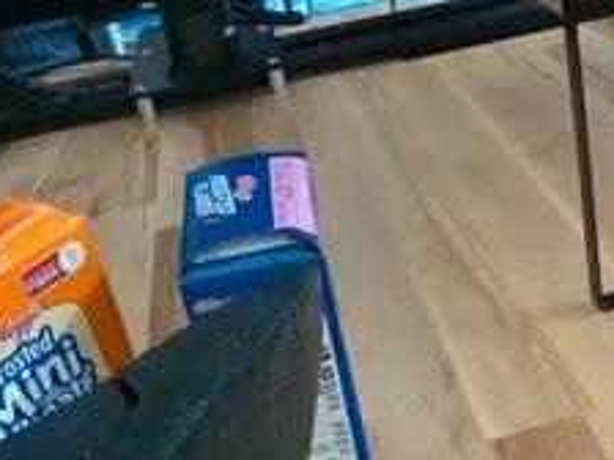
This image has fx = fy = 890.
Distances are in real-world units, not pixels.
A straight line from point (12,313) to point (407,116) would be 41.1cm long.
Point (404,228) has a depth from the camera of 50.3cm.
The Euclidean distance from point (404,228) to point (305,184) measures 22.2cm.
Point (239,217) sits 26.9cm from the camera.
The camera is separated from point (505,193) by 51.3cm.
